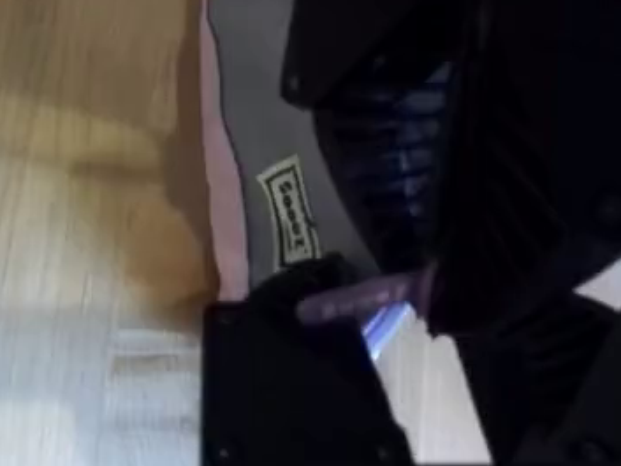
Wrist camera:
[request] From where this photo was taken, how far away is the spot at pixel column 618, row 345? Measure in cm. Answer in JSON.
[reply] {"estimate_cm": 14.7}
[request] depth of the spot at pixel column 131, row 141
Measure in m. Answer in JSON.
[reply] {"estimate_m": 0.272}
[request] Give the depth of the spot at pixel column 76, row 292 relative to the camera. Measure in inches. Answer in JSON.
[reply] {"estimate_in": 9.9}
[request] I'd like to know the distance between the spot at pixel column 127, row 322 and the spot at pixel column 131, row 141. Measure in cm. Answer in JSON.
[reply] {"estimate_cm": 7.8}
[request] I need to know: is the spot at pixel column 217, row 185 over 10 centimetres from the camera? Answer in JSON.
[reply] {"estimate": true}
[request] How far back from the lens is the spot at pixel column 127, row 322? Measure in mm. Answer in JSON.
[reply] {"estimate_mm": 256}
